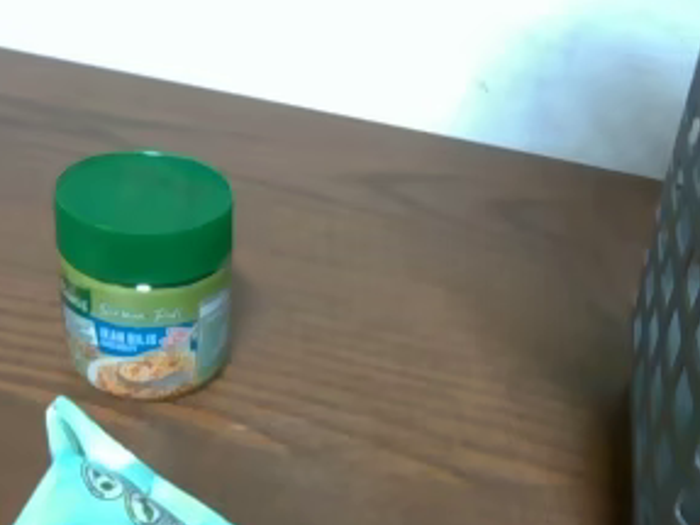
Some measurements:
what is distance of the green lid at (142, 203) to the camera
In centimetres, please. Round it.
30 cm
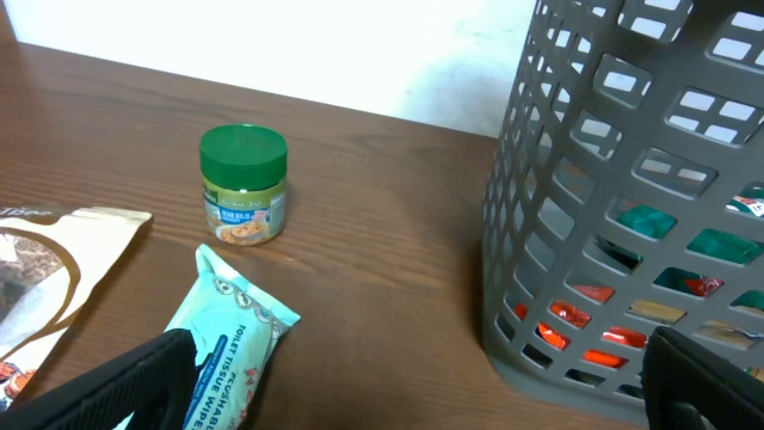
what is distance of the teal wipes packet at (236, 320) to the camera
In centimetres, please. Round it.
22 cm
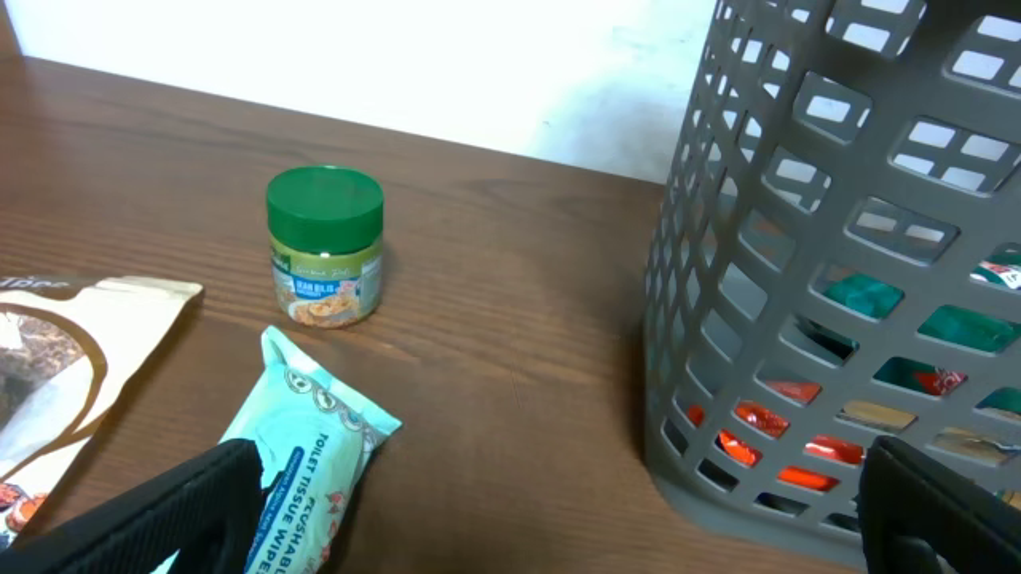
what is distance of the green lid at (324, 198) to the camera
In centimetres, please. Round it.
30 cm
